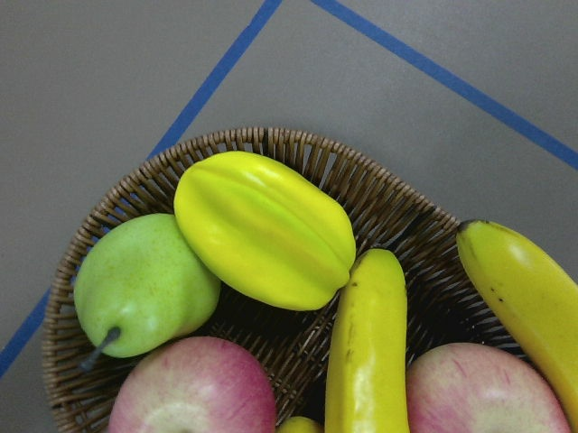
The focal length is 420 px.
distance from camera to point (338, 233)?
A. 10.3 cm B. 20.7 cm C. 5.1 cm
B. 20.7 cm

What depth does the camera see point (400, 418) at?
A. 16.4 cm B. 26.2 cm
A. 16.4 cm

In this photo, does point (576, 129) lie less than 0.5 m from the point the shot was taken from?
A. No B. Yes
B. Yes

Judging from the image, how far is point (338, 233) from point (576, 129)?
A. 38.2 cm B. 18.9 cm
B. 18.9 cm

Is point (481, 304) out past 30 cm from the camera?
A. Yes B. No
B. No

